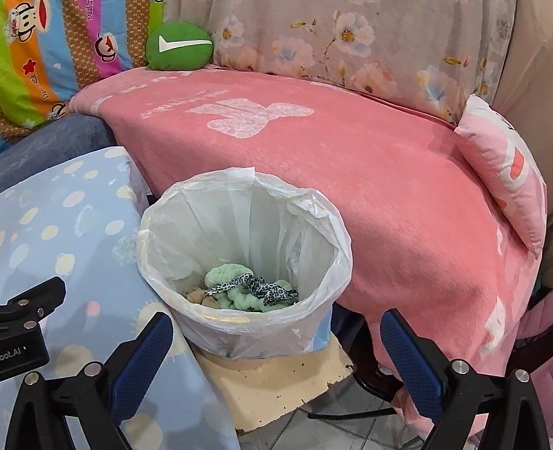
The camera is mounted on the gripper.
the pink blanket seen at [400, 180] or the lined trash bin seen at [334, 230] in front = the lined trash bin
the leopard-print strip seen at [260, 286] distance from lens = 38.7 centimetres
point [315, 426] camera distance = 67.9 centimetres
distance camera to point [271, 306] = 36.9 centimetres
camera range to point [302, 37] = 79.6 centimetres
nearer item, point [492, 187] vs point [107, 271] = point [107, 271]
